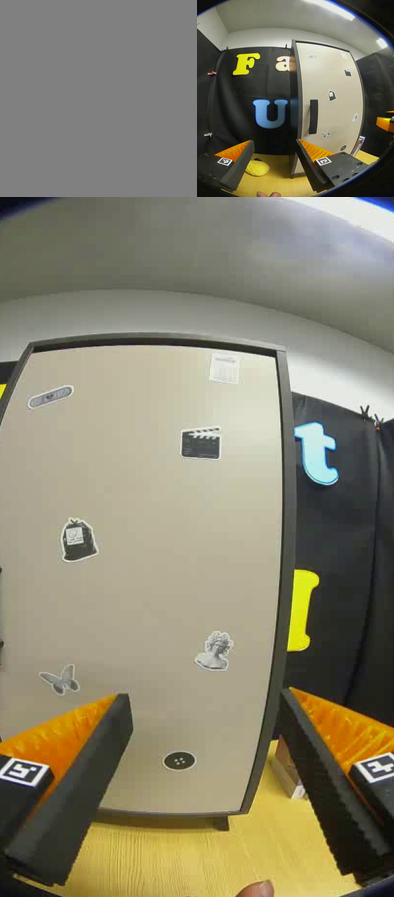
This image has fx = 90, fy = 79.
Query: Give me the depth of the spot at column 328, row 156. Measure in meters. A rough figure will do. Answer in a sentence.
Result: Along the camera's viewing axis, the spot at column 328, row 156 is 0.08 m out.
Query: In terms of distance from the camera, does the spot at column 241, row 42 exceed the spot at column 221, row 97?
Result: Yes
Query: How far back from the lens is the spot at column 320, row 75, in meters? A rough figure will do. Answer in a sentence.
Result: The depth of the spot at column 320, row 75 is 0.37 m.
Query: what is distance of the spot at column 276, row 87 to the camera
Measure in meters. A rough figure will do. Answer in a sentence.
Result: The z-distance from the camera to the spot at column 276, row 87 is 0.81 m.
Query: The spot at column 306, row 122: less than 0.6 m from camera?
Result: Yes
Query: How far is it from the spot at column 276, row 87 over to the spot at column 328, row 156, in meters? A rough figure will do. Answer in a sentence.
Result: A string stretched from the spot at column 276, row 87 to the spot at column 328, row 156 would measure 0.80 m.
Query: Give the depth of the spot at column 218, row 50 relative to the camera. Measure in meters. A rough figure will do. Answer in a sentence.
Result: The depth of the spot at column 218, row 50 is 0.59 m.
Query: For the log: distance between the spot at column 218, row 50 and the spot at column 320, row 75, in meters? A rough figure will do. Answer in a sentence.
Result: Taking depth into account, the spot at column 218, row 50 and the spot at column 320, row 75 are 1.19 m apart.
